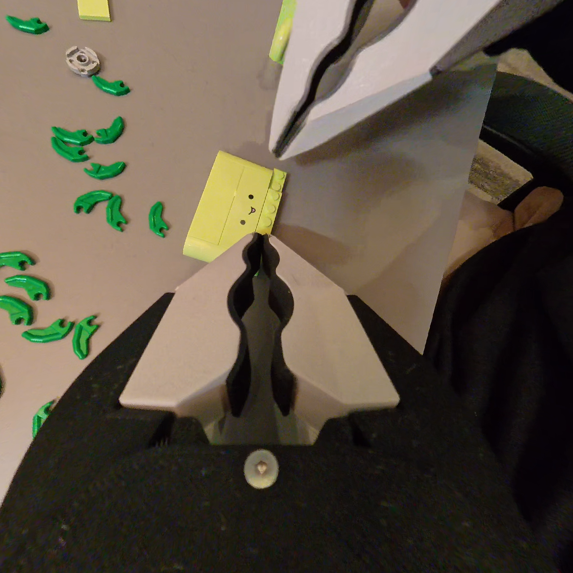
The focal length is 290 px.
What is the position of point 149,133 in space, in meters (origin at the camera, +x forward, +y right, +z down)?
(0.153, -0.078, -0.087)

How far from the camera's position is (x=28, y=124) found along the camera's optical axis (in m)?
0.136

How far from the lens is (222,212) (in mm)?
149

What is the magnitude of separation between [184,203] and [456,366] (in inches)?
7.17

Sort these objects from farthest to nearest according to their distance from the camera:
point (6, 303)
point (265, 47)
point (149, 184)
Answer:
point (265, 47), point (149, 184), point (6, 303)

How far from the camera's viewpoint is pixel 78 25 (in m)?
0.151

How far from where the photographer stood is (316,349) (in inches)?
3.12

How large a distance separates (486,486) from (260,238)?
11.1 cm

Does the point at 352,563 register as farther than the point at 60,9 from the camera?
No

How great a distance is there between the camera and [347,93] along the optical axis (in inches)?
4.31

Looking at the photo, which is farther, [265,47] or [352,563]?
[265,47]

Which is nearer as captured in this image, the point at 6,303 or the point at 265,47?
the point at 6,303

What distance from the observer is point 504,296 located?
19.1 centimetres

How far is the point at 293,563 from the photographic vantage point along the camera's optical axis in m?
0.043

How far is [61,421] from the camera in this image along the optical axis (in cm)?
5.9

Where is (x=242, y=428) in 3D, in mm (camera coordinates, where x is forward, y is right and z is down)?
(143, -22, 68)

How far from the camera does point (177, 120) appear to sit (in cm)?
16.0

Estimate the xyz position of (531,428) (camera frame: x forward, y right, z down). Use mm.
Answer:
(147, 112, 65)

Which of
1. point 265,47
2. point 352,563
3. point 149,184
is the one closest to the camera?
point 352,563

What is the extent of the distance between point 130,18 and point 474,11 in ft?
0.607

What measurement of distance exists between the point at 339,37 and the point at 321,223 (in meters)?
0.089

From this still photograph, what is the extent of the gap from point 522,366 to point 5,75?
30.9 centimetres

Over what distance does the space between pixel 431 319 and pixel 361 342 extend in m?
0.143
